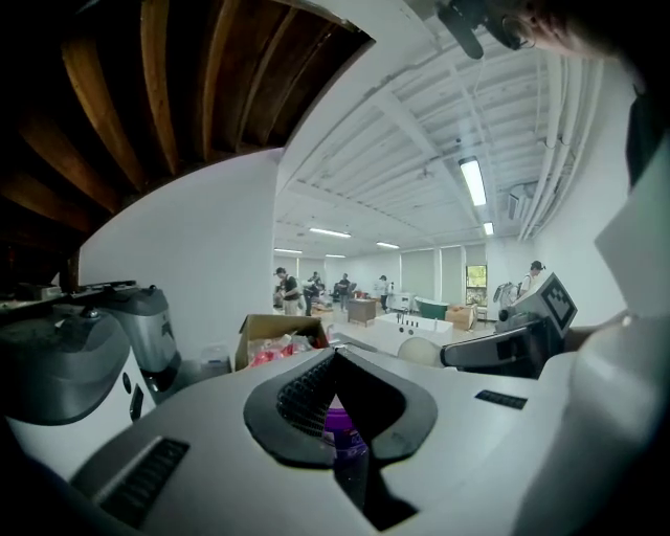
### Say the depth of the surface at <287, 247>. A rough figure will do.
4.6m

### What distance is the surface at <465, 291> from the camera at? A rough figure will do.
3.9m

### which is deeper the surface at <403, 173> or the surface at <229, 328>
the surface at <403, 173>

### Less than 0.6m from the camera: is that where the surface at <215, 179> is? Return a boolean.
false

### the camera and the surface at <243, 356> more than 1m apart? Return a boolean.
false

